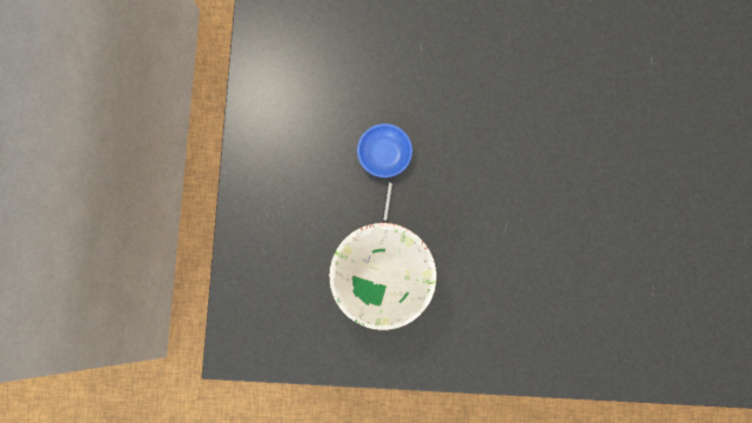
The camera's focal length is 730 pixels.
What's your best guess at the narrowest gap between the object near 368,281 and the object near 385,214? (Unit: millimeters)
34
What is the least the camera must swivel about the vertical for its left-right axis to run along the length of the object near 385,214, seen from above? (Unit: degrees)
82
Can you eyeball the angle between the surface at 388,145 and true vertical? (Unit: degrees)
88
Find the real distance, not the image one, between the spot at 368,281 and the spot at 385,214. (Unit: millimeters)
106
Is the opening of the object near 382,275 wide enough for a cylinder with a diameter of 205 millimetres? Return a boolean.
false
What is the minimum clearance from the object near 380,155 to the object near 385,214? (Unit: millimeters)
12
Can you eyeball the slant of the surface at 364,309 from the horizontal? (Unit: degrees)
59
